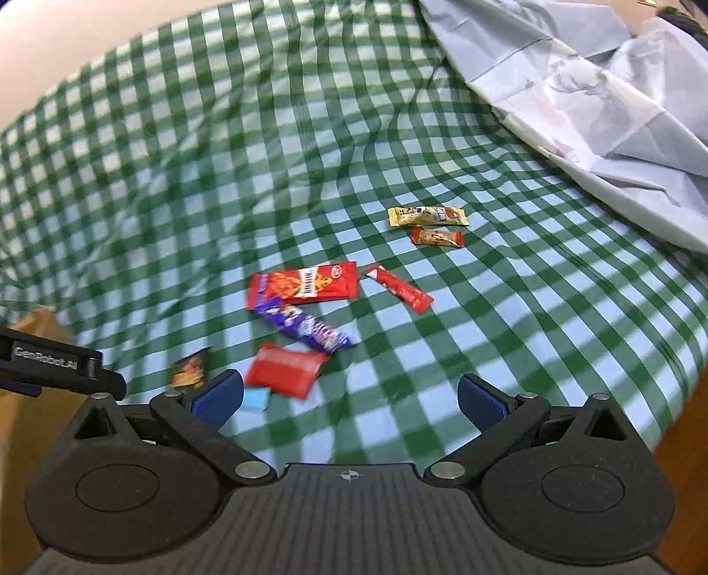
How much farther from the viewer is pixel x=429, y=162 than the red packet at pixel x=286, y=369 in cm? Round it. Just the number.
Answer: 26
In terms of distance to the camera, which is greater: pixel x=540, y=426 or pixel x=411, y=209?
Answer: pixel x=411, y=209
Need depth of the pale grey sheet at pixel x=598, y=97 from the camera. (Unit: cm) Round it. Just the number.
Answer: 47
which is nearer, the yellow bar at pixel x=427, y=216 or the thin red stick at pixel x=398, y=288
Answer: thin red stick
